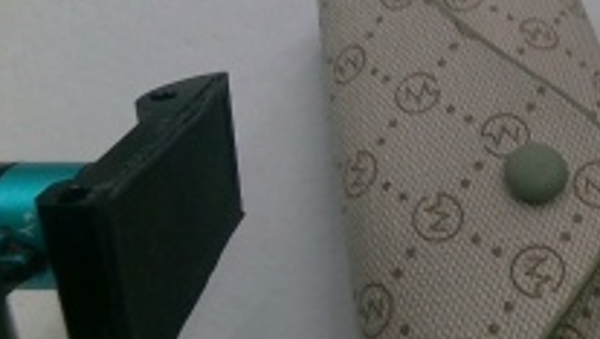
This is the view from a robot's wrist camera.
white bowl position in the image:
can't see any white bowl
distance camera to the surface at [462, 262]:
0.10 meters
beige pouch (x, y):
[517, 218]
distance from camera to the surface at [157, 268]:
0.08 meters
